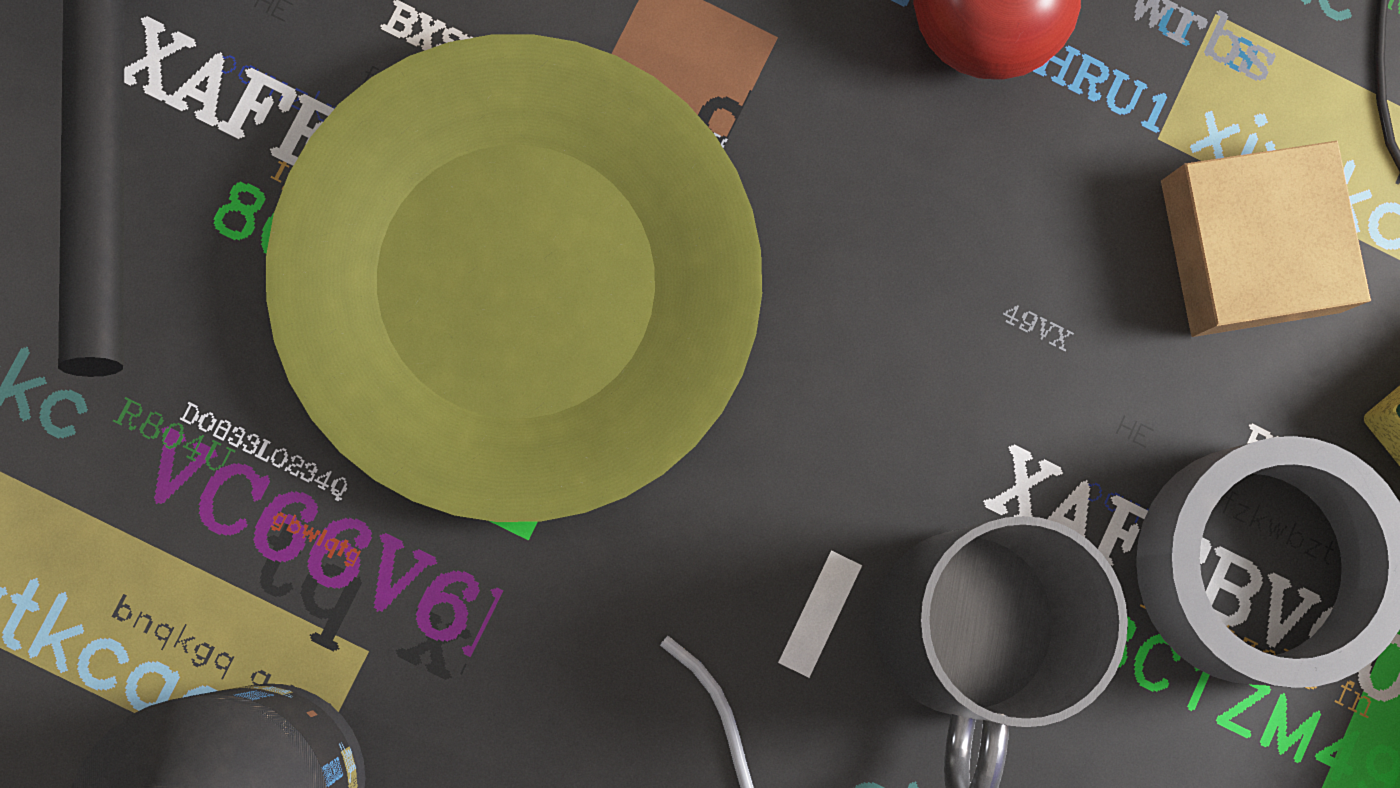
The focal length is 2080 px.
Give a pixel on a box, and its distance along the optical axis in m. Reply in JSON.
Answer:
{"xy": [1265, 238], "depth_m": 0.841}

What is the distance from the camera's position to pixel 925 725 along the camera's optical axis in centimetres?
84.1

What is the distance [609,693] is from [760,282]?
6.92 inches

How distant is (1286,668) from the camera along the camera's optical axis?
2.648 ft

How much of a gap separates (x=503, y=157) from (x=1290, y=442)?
335mm

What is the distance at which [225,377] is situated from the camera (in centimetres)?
83.4

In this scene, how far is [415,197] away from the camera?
845mm

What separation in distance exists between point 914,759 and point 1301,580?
178 mm

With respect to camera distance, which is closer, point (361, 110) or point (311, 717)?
point (311, 717)

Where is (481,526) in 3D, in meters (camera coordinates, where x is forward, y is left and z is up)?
(0.836, 0.088, -0.053)

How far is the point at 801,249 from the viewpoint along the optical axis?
2.821 feet

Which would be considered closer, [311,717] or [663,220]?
[311,717]

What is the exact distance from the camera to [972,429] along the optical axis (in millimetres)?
857

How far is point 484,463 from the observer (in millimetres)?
827

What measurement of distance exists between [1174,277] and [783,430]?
0.584 feet

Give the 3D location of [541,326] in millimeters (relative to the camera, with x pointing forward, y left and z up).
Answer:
(843, 64, 27)

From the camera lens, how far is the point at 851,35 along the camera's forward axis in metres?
0.872
